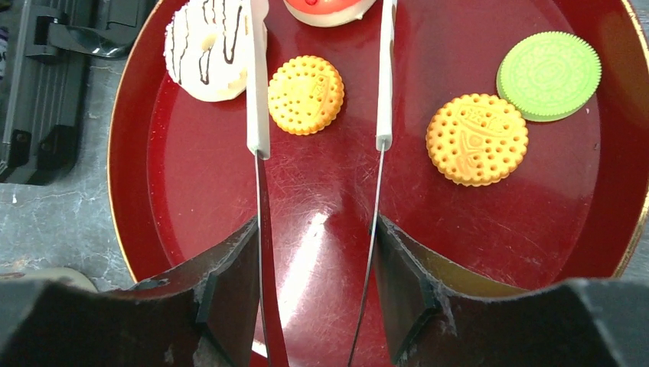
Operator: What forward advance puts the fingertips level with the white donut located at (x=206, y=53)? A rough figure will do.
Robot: 11 cm
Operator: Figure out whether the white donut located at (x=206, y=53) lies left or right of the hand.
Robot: Left
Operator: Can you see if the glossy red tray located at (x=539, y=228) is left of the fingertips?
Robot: Nope
